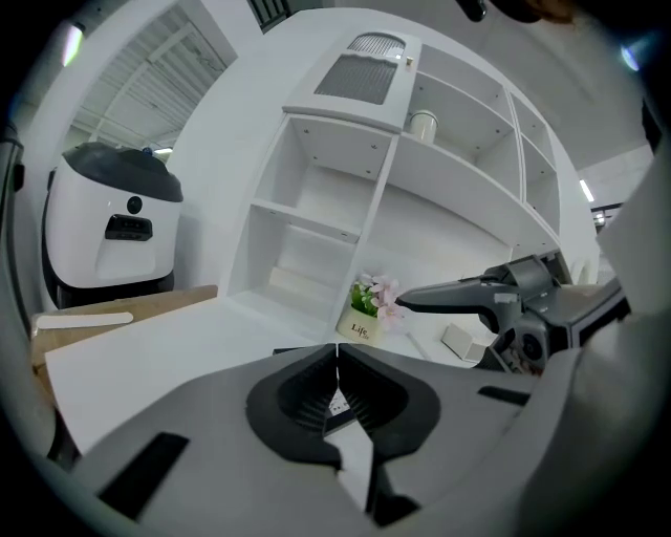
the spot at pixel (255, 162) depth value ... 22.4 in
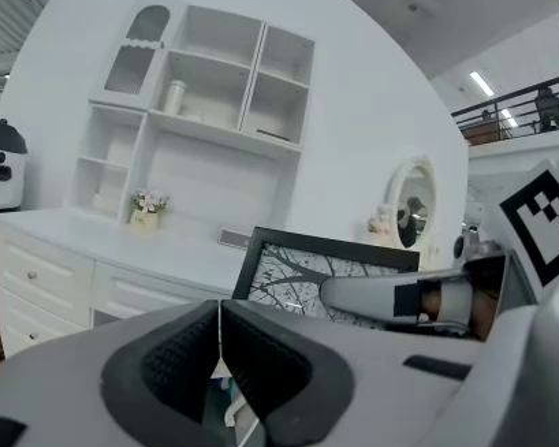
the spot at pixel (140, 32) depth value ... 21.9 in
